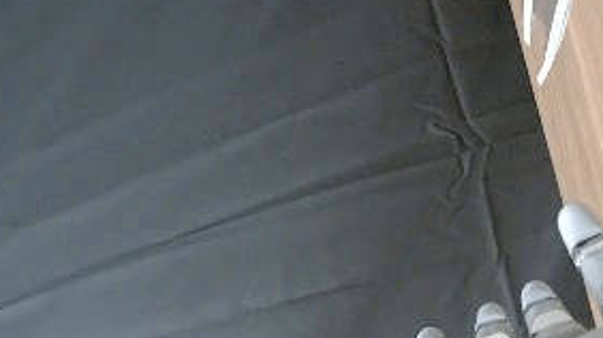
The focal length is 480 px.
How much distance separates the camera from pixel [60, 311]? Round it.
About 64 cm

Find out if pixel [84, 26] is farther than 42 cm from the camera
(Y/N)
Y

Where along the depth axis is pixel [364, 67], counting from the camera? Round it.
About 58 cm

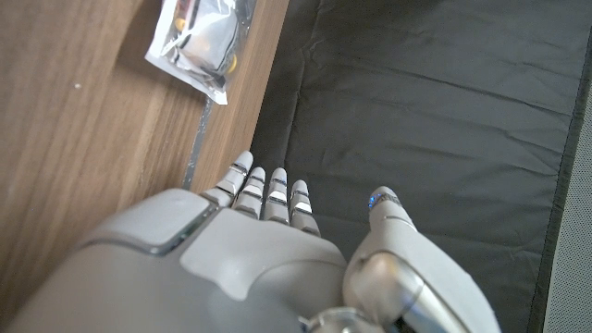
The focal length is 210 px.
How much distance separates the camera from pixel [431, 68]? Round it.
About 55 cm

Find out if pixel [384, 49] is farther than 32 cm from the camera
(Y/N)
Y

Where along the depth axis is pixel [324, 135], counting from the camera? Round it.
About 52 cm

